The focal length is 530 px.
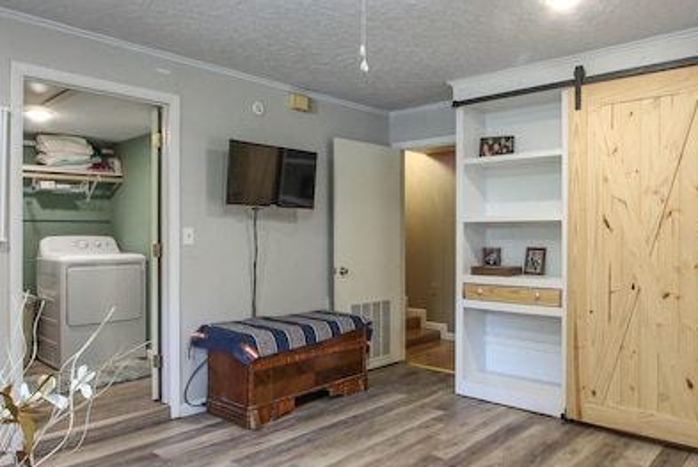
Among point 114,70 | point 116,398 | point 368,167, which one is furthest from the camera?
point 368,167

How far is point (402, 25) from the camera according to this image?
9.34 feet

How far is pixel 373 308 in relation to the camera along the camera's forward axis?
4.66m

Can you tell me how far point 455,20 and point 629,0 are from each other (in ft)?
2.81

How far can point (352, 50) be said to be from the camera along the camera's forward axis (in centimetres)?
329

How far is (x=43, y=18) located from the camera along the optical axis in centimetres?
295

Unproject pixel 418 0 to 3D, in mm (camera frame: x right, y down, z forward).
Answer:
(344, -1132, 2537)

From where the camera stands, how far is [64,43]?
3.08 meters

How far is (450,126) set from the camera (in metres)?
4.47

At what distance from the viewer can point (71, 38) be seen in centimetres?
310

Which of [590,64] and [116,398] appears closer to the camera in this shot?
[590,64]

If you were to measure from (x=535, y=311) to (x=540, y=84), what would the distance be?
1528 mm

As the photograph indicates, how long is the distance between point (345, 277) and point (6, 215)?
2362 millimetres

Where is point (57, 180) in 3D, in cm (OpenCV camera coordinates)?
(-275, -51, 530)

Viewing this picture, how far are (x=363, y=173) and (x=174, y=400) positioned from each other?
7.45 feet

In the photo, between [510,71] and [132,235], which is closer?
[510,71]

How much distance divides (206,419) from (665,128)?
10.9 feet

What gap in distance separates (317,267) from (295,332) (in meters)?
0.98

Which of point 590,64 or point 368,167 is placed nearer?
point 590,64

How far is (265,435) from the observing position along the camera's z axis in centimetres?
317

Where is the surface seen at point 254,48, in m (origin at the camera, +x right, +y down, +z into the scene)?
(-0.57, -1.14, 3.31)

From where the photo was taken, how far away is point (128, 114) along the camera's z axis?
452 centimetres

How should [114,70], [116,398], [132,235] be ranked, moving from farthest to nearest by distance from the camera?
[132,235] → [116,398] → [114,70]
